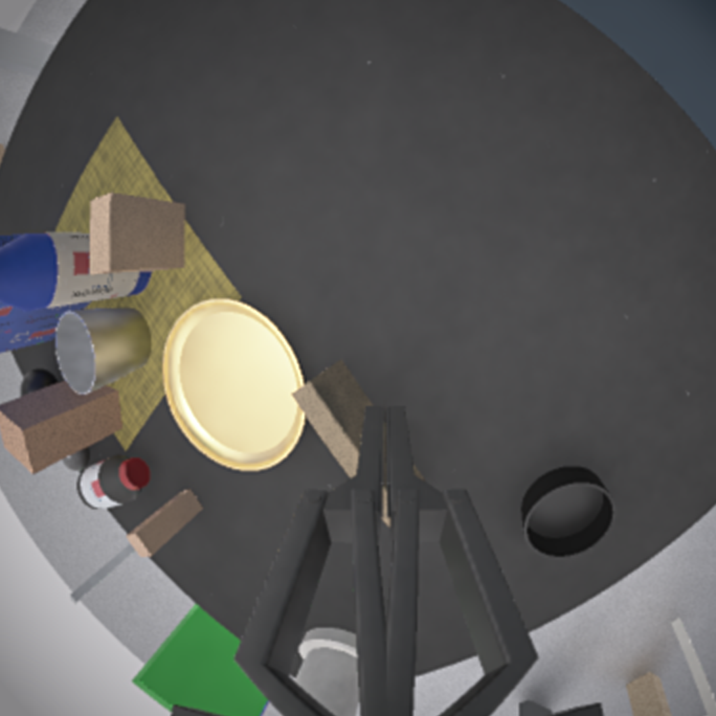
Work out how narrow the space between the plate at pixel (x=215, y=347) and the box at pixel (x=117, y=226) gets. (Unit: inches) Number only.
1.4
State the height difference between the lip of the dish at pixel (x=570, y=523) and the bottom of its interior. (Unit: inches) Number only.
0.9
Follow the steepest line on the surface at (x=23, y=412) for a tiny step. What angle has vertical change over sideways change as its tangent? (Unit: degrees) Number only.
90
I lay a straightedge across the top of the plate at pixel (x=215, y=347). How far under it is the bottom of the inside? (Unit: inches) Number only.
0.4
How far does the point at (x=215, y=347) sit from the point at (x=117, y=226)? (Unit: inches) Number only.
4.5
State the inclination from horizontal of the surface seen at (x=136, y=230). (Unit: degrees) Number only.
90
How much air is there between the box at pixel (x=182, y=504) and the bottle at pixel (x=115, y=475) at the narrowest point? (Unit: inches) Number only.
1.0
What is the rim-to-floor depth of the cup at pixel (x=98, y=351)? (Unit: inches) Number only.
2.4
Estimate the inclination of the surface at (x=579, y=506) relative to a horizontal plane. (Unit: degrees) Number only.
0
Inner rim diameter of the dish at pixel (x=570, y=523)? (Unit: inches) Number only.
2.4
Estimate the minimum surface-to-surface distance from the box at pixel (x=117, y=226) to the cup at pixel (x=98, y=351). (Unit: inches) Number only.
1.7
